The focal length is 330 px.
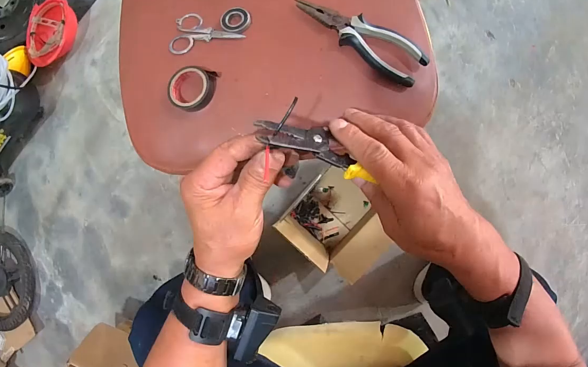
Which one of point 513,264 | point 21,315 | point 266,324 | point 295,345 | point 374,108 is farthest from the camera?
point 21,315

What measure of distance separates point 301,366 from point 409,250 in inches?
14.34

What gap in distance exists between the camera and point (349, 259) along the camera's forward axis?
681mm

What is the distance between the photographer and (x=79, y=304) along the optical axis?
88.0cm

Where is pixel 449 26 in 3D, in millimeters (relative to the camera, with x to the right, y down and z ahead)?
(426, -445, 749)

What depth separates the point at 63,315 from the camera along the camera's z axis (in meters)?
0.885

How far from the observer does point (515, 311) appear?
0.223 m

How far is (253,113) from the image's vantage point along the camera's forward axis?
34.3cm

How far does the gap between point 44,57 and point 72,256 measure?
693 millimetres

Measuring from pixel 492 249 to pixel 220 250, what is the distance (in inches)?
9.33

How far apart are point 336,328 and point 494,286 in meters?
0.382

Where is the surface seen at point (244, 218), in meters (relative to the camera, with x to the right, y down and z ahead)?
(-0.039, 0.027, 0.252)

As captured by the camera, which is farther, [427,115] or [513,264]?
[427,115]

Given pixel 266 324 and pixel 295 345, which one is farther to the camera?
pixel 295 345

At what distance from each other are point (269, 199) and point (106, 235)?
52.0cm

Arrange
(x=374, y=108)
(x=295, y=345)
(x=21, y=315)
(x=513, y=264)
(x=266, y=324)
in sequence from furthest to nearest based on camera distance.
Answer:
(x=21, y=315) → (x=295, y=345) → (x=374, y=108) → (x=266, y=324) → (x=513, y=264)

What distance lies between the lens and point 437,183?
236mm

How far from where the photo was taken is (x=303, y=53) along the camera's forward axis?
341mm

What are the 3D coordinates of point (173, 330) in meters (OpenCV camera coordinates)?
(-0.119, 0.142, 0.281)

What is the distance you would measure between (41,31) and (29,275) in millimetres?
879

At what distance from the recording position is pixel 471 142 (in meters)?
0.755

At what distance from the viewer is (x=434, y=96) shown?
33.6 cm
